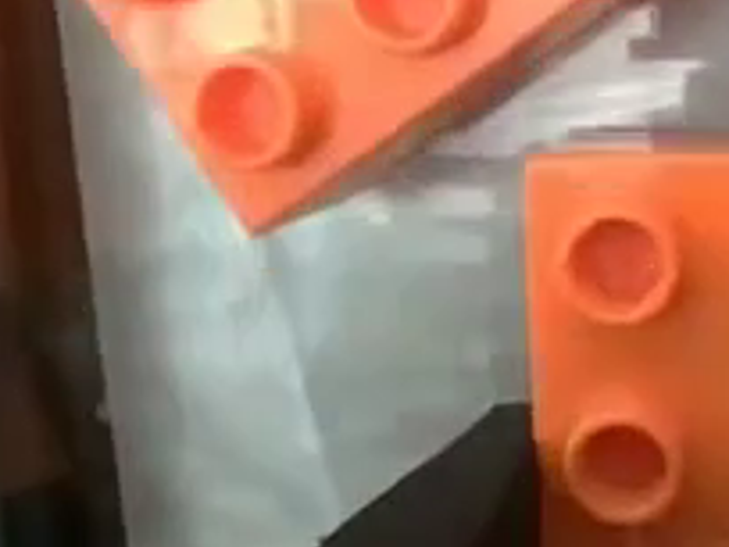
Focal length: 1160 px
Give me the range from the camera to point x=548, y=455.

approximately 9.4 centimeters

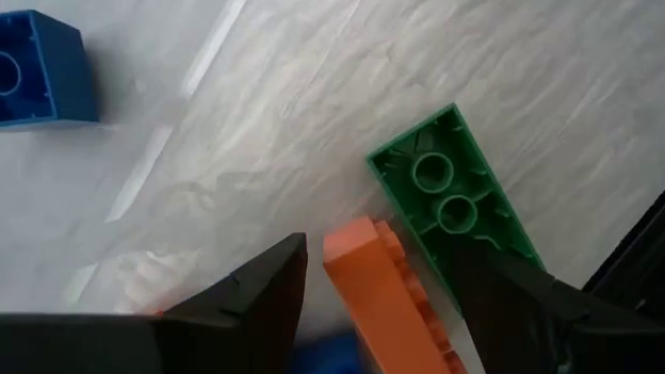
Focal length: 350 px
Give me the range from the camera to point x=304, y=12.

approximately 12.6 centimeters

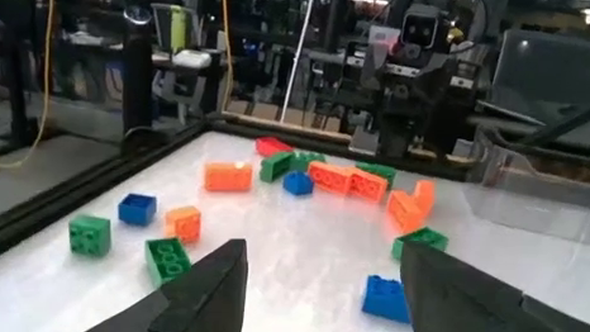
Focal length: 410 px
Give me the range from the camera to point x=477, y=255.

approximately 46.7 centimeters

